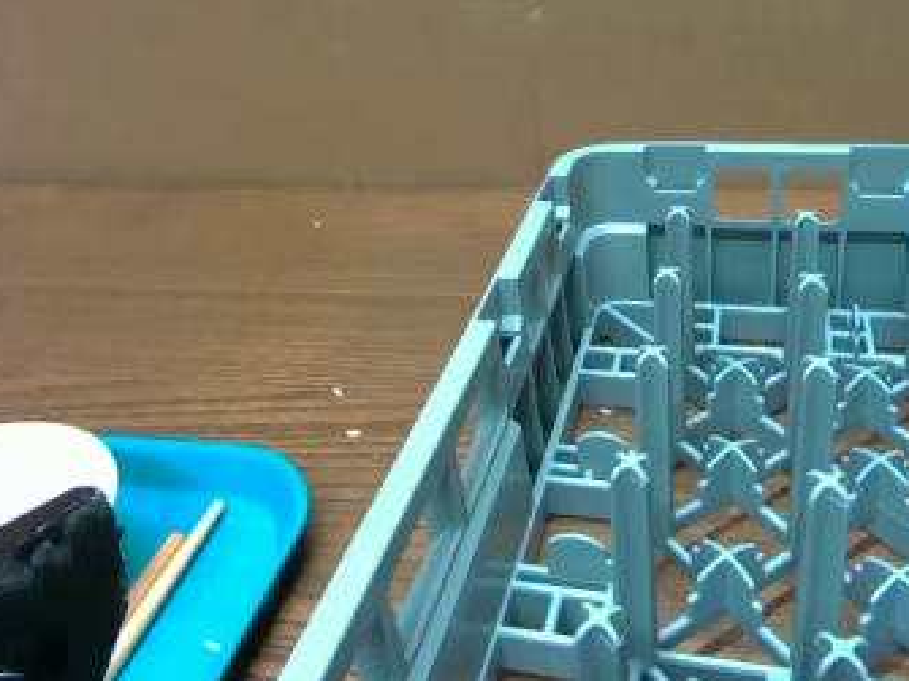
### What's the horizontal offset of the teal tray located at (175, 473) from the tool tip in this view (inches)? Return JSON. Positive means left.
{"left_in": 6.3}

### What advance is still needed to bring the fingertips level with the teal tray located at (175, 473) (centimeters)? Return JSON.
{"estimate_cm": 22.7}

